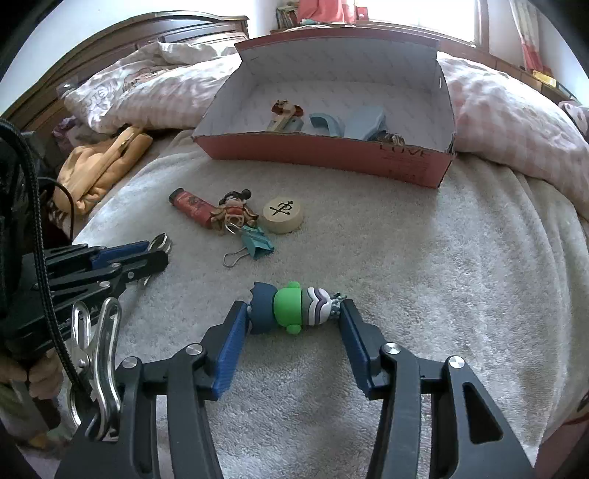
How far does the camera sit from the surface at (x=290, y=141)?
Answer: 0.195 meters.
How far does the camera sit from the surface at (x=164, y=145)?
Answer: 0.382 meters.
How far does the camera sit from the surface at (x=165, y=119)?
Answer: 0.353 meters.
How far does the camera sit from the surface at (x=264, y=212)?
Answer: 0.169 meters.
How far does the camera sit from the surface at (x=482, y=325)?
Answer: 0.102 meters.
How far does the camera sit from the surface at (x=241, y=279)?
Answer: 0.149 meters.
